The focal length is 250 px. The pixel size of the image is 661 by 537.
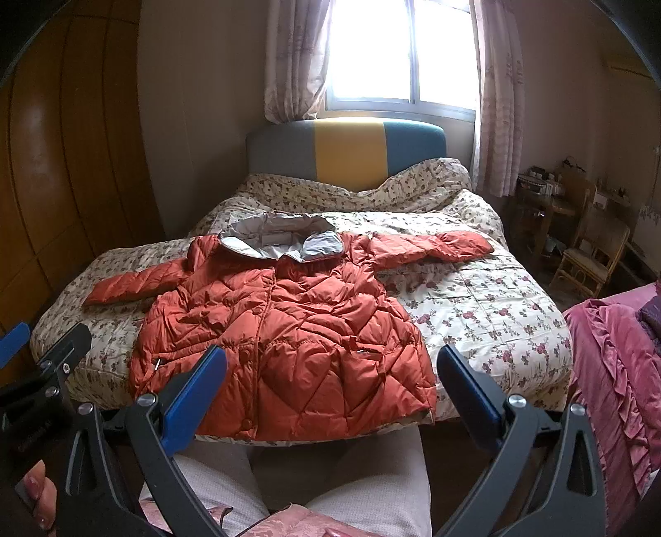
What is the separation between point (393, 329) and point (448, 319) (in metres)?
0.142

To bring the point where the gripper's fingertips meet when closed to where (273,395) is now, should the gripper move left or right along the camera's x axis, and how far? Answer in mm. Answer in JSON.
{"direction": "left", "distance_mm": 77}

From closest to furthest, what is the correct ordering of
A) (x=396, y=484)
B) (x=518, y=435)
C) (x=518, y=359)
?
1. (x=518, y=435)
2. (x=396, y=484)
3. (x=518, y=359)

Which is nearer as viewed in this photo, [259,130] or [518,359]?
[518,359]

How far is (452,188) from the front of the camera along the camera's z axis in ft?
3.943

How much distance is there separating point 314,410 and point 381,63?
1.842 meters

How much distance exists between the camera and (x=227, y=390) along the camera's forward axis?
0.310 m

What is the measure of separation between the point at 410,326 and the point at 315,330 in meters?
0.158

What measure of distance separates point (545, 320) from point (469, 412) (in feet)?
1.836

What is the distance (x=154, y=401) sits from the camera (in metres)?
0.067

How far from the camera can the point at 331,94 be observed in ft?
4.397

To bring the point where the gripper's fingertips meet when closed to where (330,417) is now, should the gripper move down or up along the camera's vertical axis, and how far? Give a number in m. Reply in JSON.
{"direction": "down", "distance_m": 0.146}

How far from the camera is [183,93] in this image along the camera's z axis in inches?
46.78

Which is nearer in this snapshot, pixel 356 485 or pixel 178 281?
pixel 356 485

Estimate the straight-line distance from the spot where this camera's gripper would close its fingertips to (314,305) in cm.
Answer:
32.5

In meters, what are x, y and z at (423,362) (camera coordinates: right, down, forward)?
(0.140, 0.127, 0.347)

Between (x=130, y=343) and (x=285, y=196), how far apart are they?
3.505 feet

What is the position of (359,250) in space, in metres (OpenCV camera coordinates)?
(0.073, -0.064, 0.618)

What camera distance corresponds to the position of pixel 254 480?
0.294 metres

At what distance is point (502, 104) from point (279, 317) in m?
1.723

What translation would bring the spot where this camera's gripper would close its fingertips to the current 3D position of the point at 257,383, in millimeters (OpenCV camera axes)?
(-101, 112, 193)

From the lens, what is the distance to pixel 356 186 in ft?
4.208

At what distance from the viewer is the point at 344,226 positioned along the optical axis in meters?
0.906

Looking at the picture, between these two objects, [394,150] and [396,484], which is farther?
[394,150]

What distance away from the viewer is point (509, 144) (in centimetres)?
114.2

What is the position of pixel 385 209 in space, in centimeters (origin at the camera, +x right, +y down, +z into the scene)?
(30.2, -36.6, 131.7)

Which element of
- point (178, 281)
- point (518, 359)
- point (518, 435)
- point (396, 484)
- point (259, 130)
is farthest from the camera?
point (259, 130)
